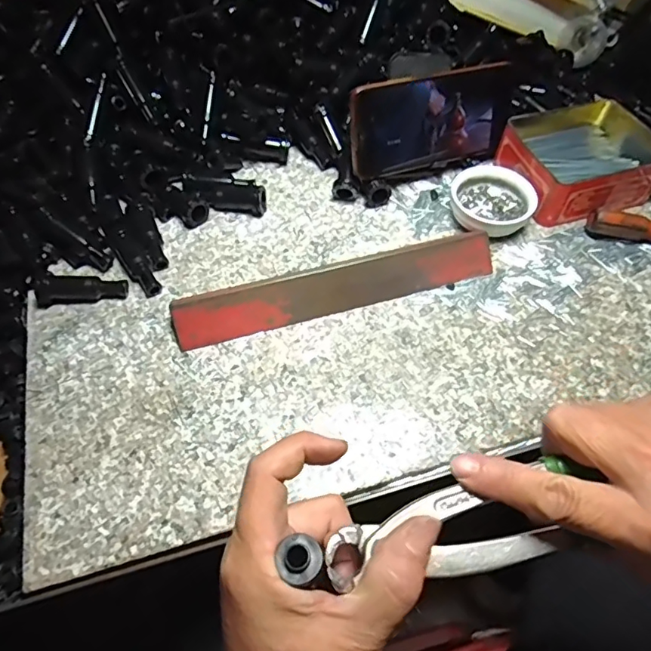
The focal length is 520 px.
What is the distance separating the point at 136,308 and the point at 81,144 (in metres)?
0.163

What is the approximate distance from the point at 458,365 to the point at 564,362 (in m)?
0.081

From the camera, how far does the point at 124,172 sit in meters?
0.478

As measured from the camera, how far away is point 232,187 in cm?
47.6

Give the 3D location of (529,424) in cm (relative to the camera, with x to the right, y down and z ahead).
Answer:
(14.1, 6.9, 36.1)

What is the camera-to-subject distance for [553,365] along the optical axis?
389 mm

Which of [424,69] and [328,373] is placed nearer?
[328,373]

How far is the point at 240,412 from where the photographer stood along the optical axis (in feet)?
1.187

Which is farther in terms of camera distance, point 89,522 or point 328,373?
point 328,373

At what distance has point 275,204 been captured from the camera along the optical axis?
48.7cm

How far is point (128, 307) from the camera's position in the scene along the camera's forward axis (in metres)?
0.413

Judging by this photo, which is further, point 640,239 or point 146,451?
point 640,239

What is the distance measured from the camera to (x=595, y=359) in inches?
15.41

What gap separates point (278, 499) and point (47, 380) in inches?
9.73

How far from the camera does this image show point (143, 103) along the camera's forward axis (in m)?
0.478

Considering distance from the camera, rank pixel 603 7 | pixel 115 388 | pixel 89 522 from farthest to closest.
1. pixel 603 7
2. pixel 115 388
3. pixel 89 522

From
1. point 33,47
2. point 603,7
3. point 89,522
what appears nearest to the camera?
point 89,522

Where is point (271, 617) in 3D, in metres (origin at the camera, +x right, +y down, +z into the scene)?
(-0.020, 0.109, 0.193)

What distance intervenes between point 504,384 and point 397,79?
26.9cm

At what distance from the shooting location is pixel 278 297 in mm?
399

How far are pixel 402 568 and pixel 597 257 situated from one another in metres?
0.362

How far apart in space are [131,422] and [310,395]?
125 millimetres

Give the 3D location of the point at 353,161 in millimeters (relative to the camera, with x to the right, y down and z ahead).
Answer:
(25, -146, 464)
